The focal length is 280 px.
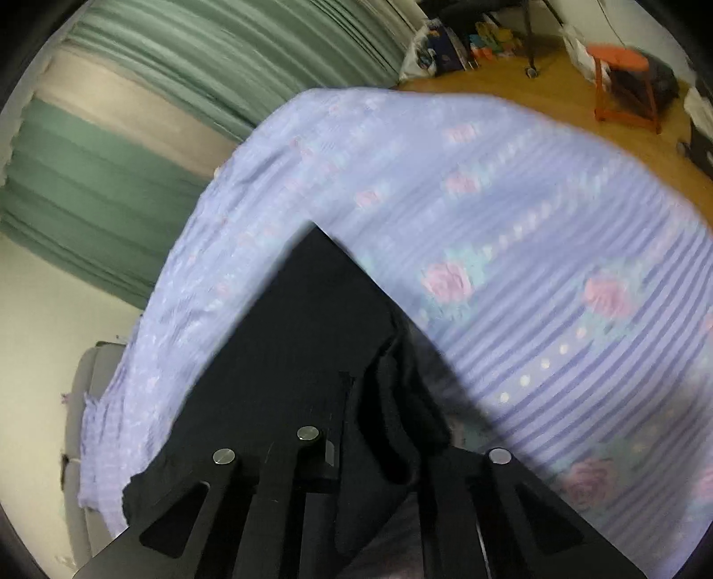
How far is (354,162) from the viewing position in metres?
0.227

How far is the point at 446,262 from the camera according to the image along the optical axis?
0.421ft

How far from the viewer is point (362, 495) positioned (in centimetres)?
7.0

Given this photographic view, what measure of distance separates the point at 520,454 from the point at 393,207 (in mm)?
153

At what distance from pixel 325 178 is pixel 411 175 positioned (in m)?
0.108

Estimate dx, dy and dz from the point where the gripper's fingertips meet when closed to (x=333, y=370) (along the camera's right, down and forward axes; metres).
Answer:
(-0.014, -0.004, 0.008)

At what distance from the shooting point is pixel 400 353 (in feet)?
0.384

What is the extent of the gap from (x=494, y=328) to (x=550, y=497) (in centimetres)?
7.0

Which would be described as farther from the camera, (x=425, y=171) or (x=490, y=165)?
(x=425, y=171)

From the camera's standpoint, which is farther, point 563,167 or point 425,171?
point 425,171

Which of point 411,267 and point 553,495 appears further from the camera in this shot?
point 411,267

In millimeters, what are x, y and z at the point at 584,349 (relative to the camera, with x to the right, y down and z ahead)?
(83, 15, 76)

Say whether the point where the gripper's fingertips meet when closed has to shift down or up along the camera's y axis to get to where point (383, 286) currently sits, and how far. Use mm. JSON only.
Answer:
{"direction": "up", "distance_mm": 48}

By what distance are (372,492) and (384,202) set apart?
165 millimetres

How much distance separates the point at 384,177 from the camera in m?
0.189

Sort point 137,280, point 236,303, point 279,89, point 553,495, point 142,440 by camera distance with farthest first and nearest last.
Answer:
point 137,280, point 279,89, point 142,440, point 236,303, point 553,495

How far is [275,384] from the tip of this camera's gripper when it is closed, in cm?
6.2

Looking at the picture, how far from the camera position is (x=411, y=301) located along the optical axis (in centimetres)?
13.1

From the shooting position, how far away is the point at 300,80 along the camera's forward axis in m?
1.300

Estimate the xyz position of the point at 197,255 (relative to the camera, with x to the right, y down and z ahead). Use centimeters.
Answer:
(-31.9, -10.2, 46.5)

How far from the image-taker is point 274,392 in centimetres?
15.6

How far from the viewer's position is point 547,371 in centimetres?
8.3

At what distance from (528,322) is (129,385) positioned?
1142mm

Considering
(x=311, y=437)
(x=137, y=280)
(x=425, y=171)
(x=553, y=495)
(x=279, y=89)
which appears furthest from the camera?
(x=137, y=280)

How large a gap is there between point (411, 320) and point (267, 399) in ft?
0.328

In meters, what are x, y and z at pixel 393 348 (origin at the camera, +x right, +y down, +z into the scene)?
(0.014, 0.018, 0.118)

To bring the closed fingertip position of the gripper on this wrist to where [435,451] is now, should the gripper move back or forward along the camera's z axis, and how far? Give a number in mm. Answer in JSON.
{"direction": "back", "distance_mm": 52}
